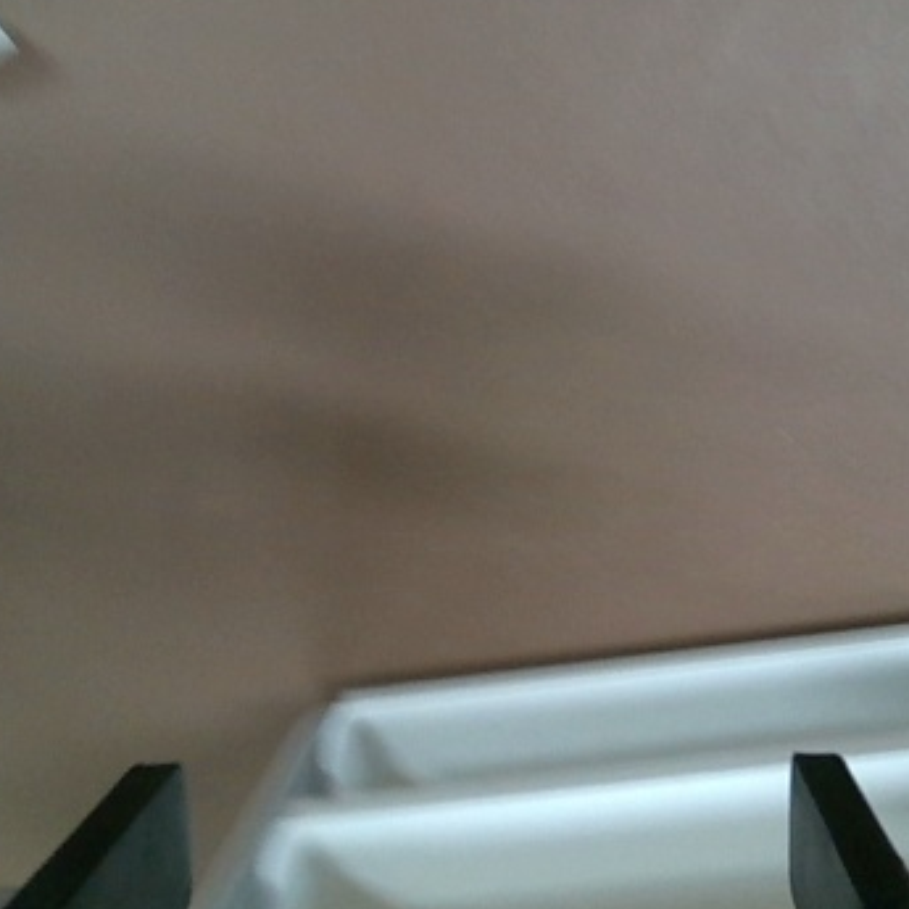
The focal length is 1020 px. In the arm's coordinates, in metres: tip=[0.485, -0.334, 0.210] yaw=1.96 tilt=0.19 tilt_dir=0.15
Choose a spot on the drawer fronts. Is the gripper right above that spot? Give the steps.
Drawer fronts: at (683, 804)
Going straight down, the gripper lands at: (556, 402)
Error right in the image ≈ 0.041 m
Error up in the image ≈ -0.105 m
Image right, in the arm's axes = (cos(yaw), sin(yaw)) = (cos(1.96), sin(1.96)) = (-0.379, 0.925)
Image up, in the arm's axes = (-sin(yaw), cos(yaw)) = (-0.925, -0.379)
Move = error right × image right + error up × image up = 0.041 × (-0.379, 0.925) + (-0.105) × (-0.925, -0.379) = (0.082, 0.078) m
Goal = tip + move = (0.485, -0.334) + (0.082, 0.078) = (0.567, -0.256) m
Length of the move = √(0.082² + 0.078²) = 0.113 m
Lined up (within 0.02 m)? 0.113 ≥ 0.02, so no
